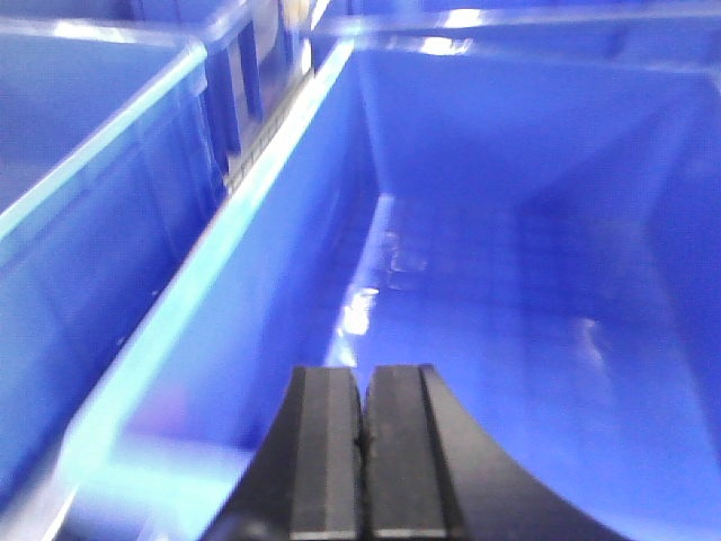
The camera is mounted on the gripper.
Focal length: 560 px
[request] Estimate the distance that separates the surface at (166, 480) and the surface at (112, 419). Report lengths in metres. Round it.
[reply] 0.04 m
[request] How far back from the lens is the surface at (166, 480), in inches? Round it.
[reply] 8 in
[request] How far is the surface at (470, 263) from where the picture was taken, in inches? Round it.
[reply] 21 in
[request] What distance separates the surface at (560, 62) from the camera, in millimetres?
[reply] 520 mm
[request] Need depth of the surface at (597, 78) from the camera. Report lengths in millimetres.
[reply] 520 mm
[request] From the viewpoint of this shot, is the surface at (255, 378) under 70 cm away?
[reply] Yes
